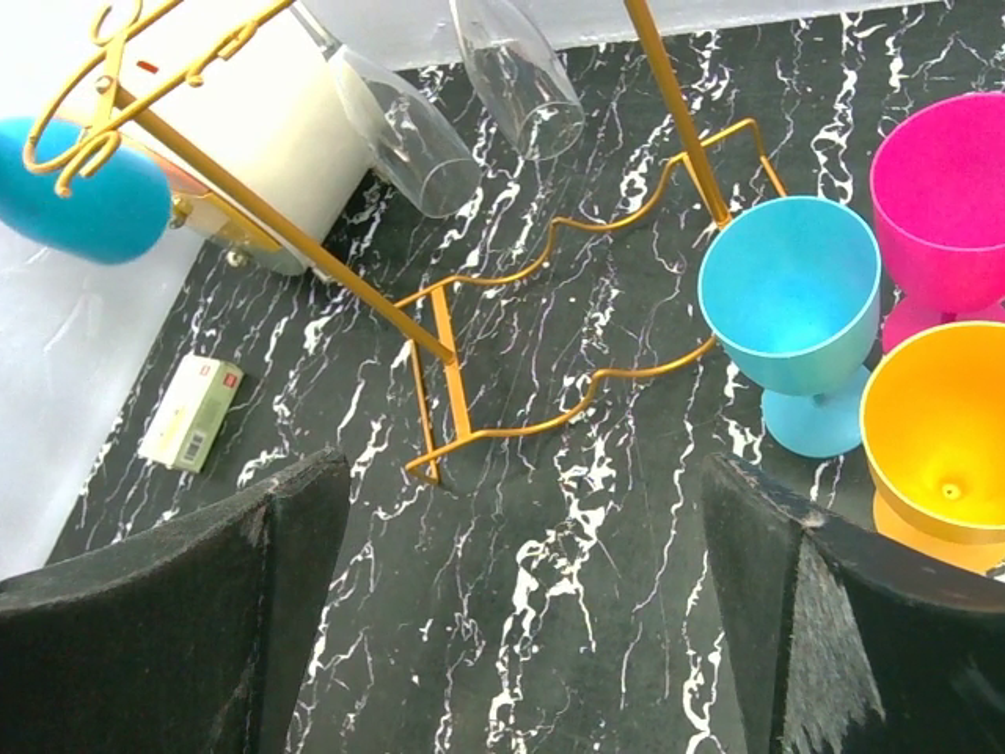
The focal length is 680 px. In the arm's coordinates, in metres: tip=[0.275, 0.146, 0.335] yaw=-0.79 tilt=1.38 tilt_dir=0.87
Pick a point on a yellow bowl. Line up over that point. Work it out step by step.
Yellow bowl: at (988, 424)
Going straight down, the gripper lands at: (773, 636)
Offset right in the picture ~ 0.128 m
Offset up in the picture ~ 0.075 m
Picture right, in the arm's axes = (cos(yaw), sin(yaw)) = (cos(-0.79), sin(-0.79)) = (0.704, -0.710)
Picture up, in the arm's axes = (-sin(yaw), cos(yaw)) = (0.710, 0.704)
Move = offset right * picture right + offset up * picture up = 0.128 * (0.704, -0.710) + 0.075 * (0.710, 0.704) = (0.143, -0.038) m
Goal = tip + move = (0.275, 0.146) + (0.143, -0.038) = (0.418, 0.108) m
Distance to move = sqrt(0.143**2 + (-0.038)**2) = 0.148 m
Lined up already (within 0.02 m)? 0.148 >= 0.02, so no
